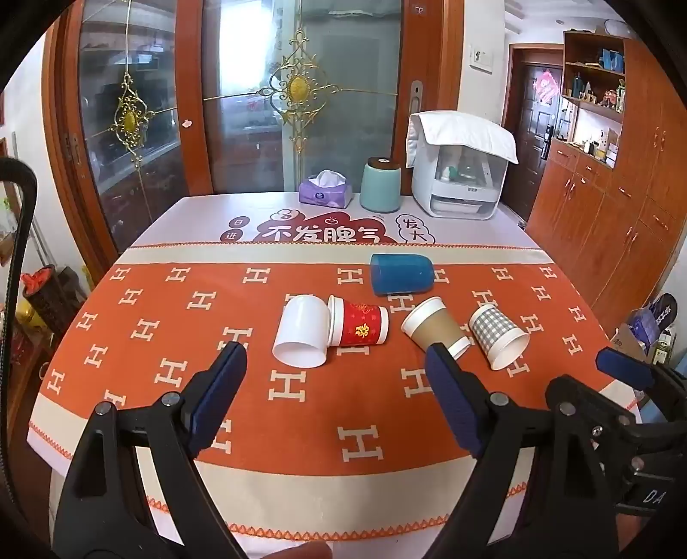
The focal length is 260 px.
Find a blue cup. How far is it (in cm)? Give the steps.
Position in the image: (402, 273)
Edges: (402, 253), (402, 294)
Span in the image = 294 − 253 = 41 px
Real span ≈ 7.0 cm
Distance from the camera = focal length × real span / span in the image = 260 × 7.0 / 41 = 44.4 cm
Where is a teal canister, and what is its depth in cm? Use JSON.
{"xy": [380, 185], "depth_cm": 66.1}
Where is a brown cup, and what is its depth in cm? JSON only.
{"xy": [436, 329], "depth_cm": 32.4}
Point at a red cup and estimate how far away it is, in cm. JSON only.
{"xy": [360, 327], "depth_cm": 33.1}
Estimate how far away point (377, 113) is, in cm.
70.2
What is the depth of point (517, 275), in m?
0.509
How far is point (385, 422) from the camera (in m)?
0.275
